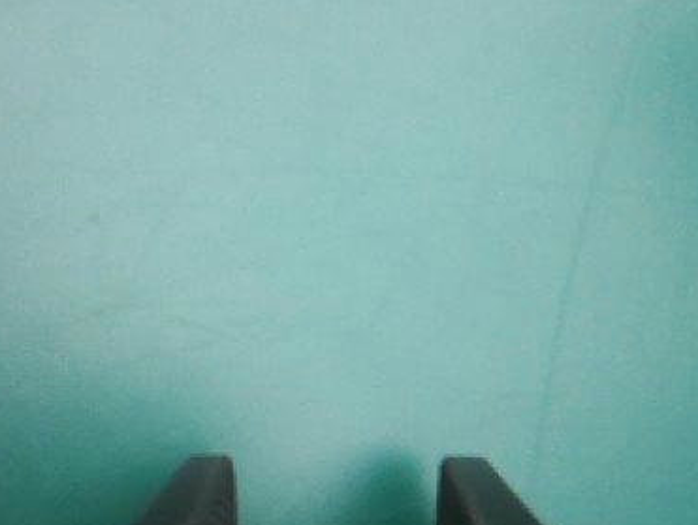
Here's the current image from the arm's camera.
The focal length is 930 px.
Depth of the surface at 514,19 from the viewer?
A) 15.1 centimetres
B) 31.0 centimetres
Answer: A) 15.1 centimetres
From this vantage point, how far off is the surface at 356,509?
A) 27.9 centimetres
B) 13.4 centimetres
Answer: B) 13.4 centimetres
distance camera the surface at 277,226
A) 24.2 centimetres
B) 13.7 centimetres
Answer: B) 13.7 centimetres
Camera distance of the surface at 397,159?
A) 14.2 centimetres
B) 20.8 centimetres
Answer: A) 14.2 centimetres
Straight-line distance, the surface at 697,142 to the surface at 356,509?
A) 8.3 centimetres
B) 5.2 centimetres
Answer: A) 8.3 centimetres
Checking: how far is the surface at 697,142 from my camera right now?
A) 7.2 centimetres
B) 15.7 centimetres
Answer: B) 15.7 centimetres
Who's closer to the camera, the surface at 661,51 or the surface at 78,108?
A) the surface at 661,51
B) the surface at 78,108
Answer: B) the surface at 78,108
